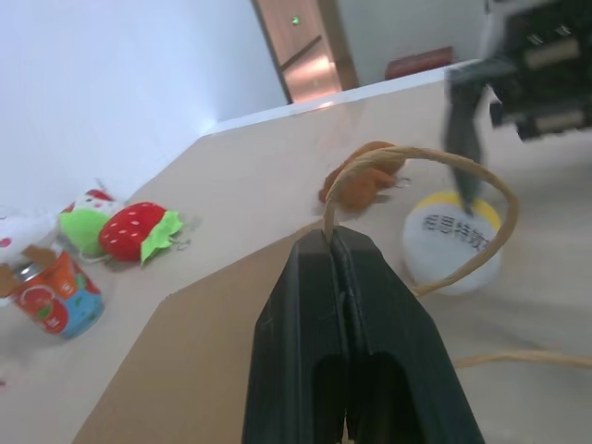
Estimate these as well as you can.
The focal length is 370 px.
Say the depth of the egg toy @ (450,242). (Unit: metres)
0.249 m from the camera.
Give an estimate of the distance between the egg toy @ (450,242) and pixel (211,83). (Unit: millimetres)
~838 mm
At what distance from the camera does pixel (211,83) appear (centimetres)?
Maybe 93.0 cm.
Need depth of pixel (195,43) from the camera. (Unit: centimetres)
Close to 89.4 cm.
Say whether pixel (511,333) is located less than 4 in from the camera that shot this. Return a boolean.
false
